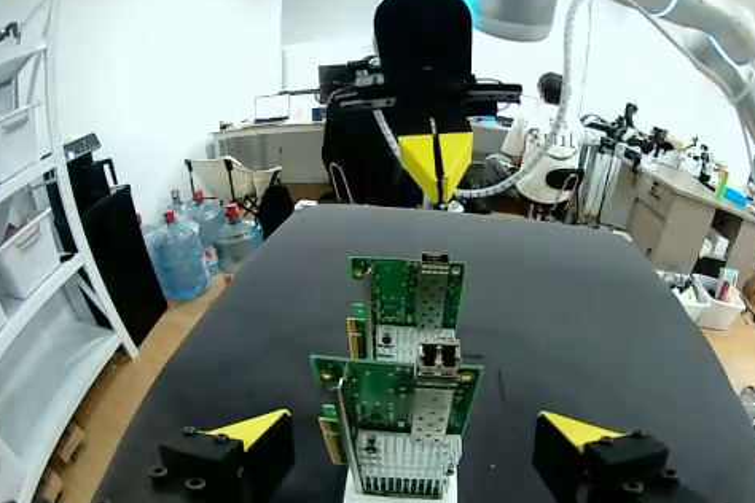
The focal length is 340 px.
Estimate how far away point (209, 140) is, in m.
2.076
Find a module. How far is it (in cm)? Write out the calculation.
Pixel: (399, 413)
Endpoints: (316, 375), (480, 375)
Span in pixels = 480 - 316 = 164 px
Physical span ≈ 6.4 cm
Depth = focal length * physical span / span in pixels = 340 * 6.4 / 164 = 13.3 cm
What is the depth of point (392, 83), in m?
0.219
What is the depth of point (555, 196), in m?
1.783
